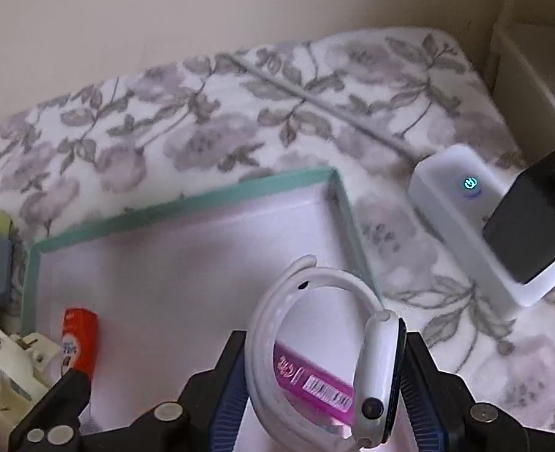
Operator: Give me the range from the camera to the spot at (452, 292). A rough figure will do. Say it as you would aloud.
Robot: Twenty-one centimetres
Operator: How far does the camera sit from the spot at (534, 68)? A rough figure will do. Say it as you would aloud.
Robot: Thirty centimetres
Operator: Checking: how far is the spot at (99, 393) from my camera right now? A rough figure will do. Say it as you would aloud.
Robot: Twenty-one centimetres
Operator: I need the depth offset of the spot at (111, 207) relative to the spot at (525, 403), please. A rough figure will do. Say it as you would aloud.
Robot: Eleven centimetres
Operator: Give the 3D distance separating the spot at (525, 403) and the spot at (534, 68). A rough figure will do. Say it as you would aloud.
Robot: Thirty-three centimetres
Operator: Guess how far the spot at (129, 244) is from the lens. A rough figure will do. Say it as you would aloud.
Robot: Twenty-six centimetres
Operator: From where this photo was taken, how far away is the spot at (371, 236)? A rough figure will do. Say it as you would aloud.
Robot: Twenty-four centimetres
